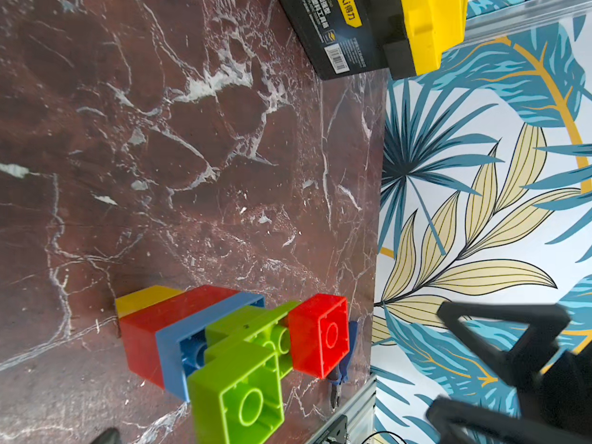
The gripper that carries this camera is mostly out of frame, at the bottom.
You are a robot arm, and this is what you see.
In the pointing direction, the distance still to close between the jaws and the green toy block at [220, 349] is 46mm.
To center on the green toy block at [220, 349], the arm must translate left.
